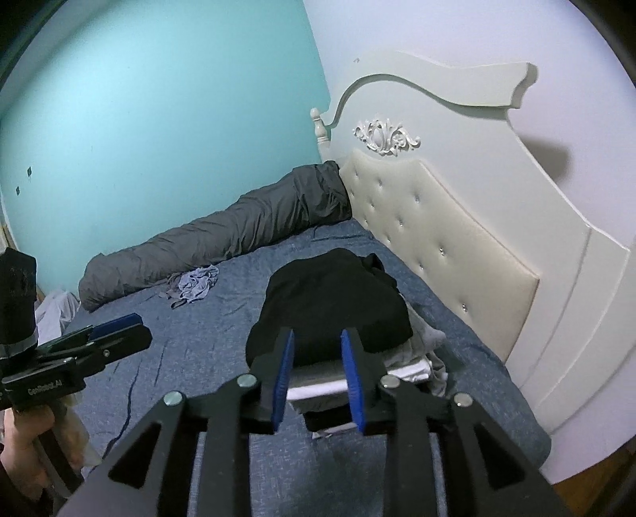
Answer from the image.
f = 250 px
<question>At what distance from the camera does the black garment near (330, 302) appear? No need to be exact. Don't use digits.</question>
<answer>Thirty-two centimetres</answer>
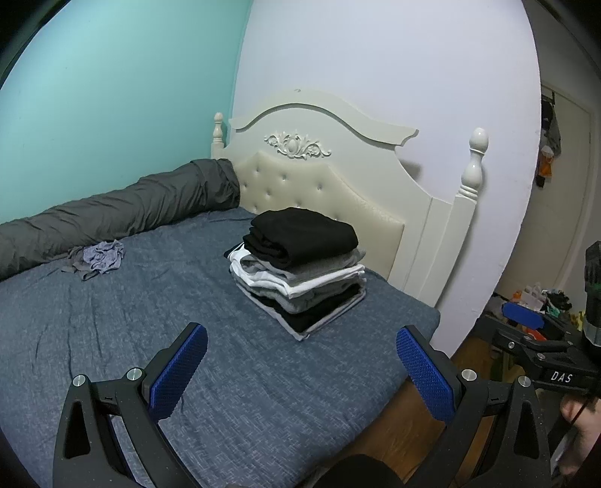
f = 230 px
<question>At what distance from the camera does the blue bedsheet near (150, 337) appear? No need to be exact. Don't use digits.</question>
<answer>Forty-nine centimetres</answer>
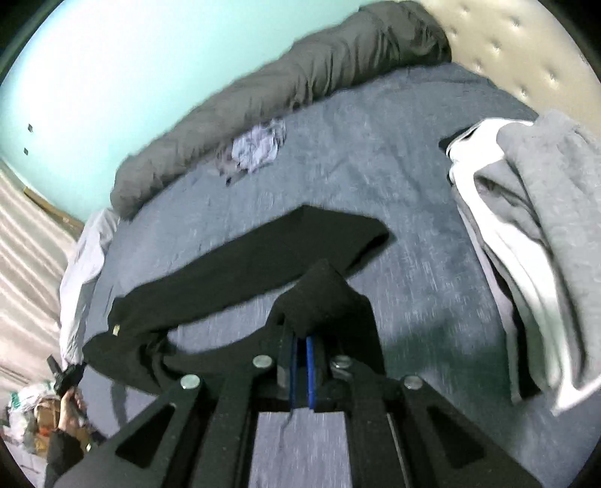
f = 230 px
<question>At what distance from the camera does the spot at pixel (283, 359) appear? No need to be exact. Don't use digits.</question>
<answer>Eight centimetres</answer>
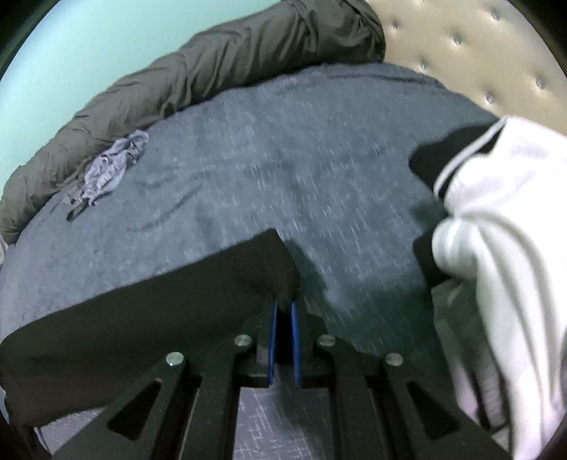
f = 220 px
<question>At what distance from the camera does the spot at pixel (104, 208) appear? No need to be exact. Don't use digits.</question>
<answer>Twenty-nine centimetres</answer>
